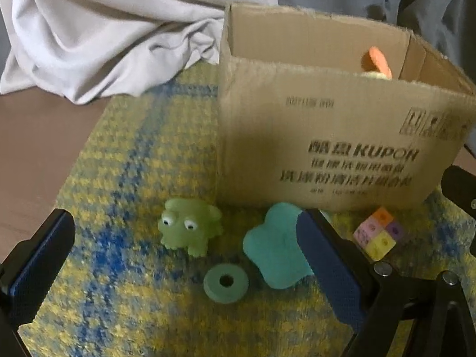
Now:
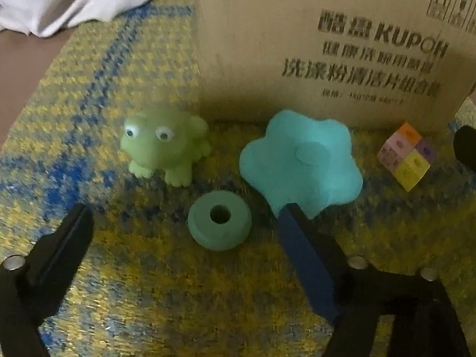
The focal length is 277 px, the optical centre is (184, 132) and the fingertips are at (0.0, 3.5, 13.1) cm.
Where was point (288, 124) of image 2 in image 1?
[281, 214]
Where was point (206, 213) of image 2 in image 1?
[217, 279]
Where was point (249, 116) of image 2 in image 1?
[253, 204]
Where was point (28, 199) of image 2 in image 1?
[79, 258]
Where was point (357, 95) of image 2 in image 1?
[338, 191]
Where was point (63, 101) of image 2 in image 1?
[103, 175]
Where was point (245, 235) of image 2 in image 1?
[243, 294]
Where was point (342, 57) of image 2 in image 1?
[326, 168]
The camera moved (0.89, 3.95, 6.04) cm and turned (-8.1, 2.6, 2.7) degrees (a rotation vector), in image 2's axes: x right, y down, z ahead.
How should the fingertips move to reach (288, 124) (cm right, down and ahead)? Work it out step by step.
Match in image 1: (281, 214)
Lens distortion: too large to triangulate
Depth by eye ≈ 16.8 cm
Right of the camera ≈ 6.6 cm
Down from the camera ≈ -0.6 cm
Offset = (right, down, depth) − fingertips = (6.6, -0.6, 16.8) − (0.0, 3.5, 13.1) = (6.6, -4.1, 3.7) cm
Would closing now pinch that exact spot? no
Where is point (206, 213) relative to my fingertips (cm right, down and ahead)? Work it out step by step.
Match in image 1: (217, 279)
Lens distortion: too large to triangulate
Depth by eye ≈ 14.2 cm
Right of the camera = (x − centre x) × depth / focal length = (206 − 184) × 14.2 / 277 = 1.1 cm
Down from the camera = (y − centre y) × depth / focal length = (213 − 132) × 14.2 / 277 = 4.2 cm
Offset = (right, down, depth) − fingertips = (1.1, 4.2, 14.2) − (0.0, 3.5, 13.1) = (1.1, 0.7, 1.1) cm
Would closing now pinch that exact spot? maybe
